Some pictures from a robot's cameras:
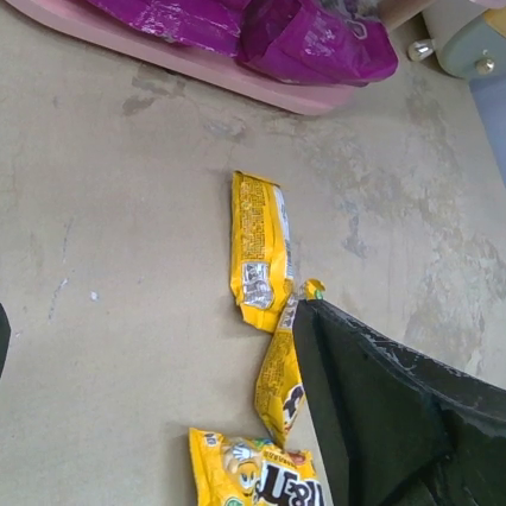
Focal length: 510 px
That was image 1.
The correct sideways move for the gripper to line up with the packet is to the right.
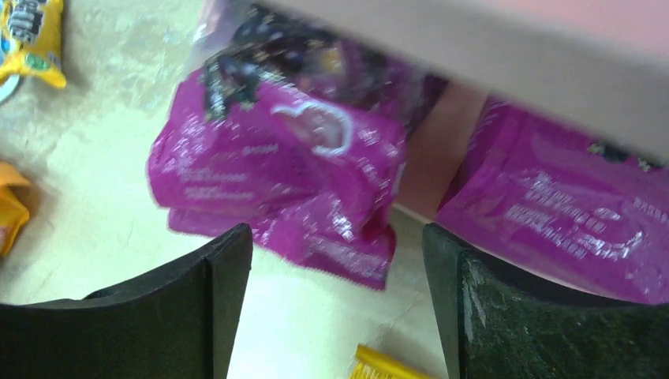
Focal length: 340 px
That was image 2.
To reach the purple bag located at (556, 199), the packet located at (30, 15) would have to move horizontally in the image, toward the right.
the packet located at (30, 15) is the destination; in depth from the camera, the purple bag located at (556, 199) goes farther
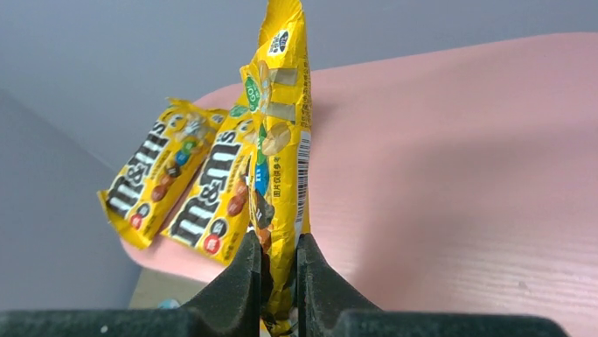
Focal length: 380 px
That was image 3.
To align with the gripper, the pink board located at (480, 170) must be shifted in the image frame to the left.
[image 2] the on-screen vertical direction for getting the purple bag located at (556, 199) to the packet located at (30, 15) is up
